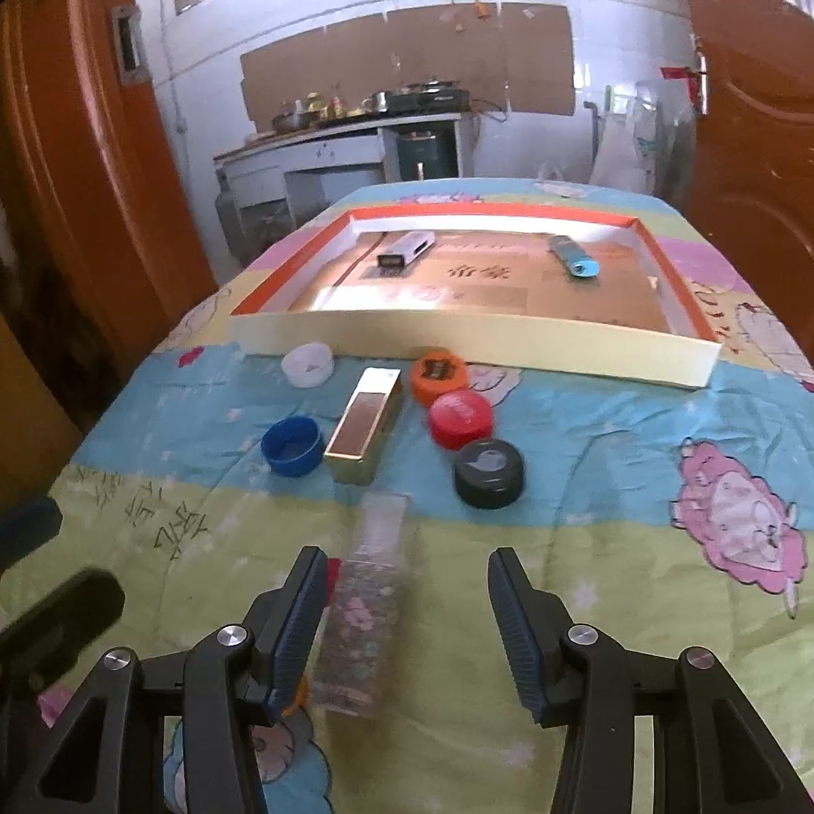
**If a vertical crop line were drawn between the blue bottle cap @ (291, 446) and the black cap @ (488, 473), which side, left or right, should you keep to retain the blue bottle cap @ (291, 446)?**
Left

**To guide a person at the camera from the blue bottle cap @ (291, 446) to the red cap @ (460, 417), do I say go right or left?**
Right

